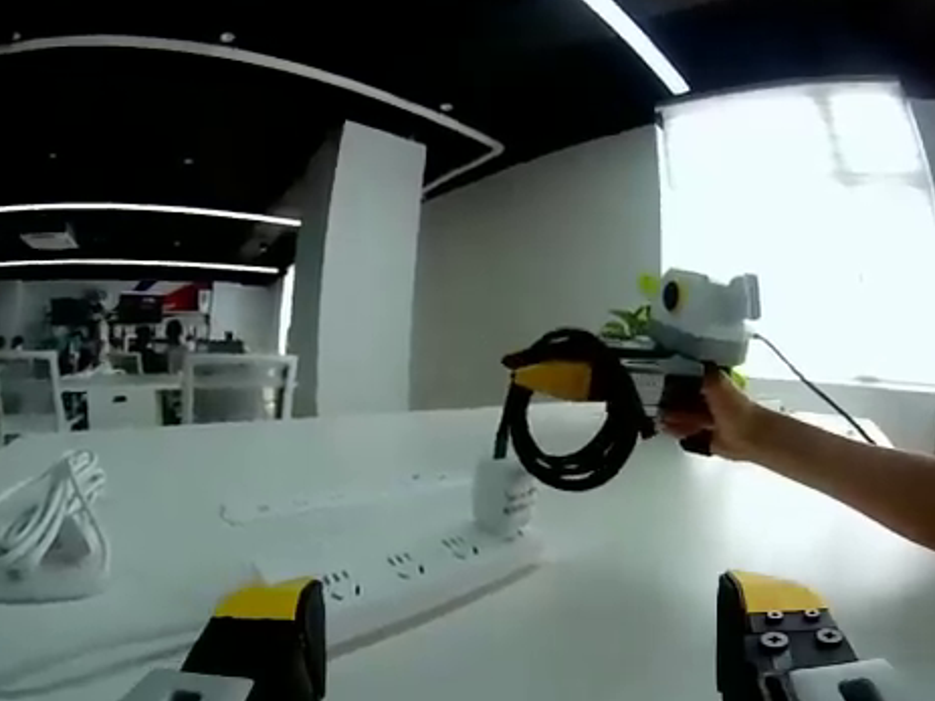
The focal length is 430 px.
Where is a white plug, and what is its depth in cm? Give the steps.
Position in the image: (501, 483)
Endpoints: (473, 497), (534, 497)
Size in pixels = 534 - 473 = 61 px
Real size ≈ 4.3 cm
Distance from the camera = focal length * real size / size in pixels = 430 * 4.3 / 61 = 30.3 cm
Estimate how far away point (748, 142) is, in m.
1.897
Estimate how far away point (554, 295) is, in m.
2.819
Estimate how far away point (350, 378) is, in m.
2.646
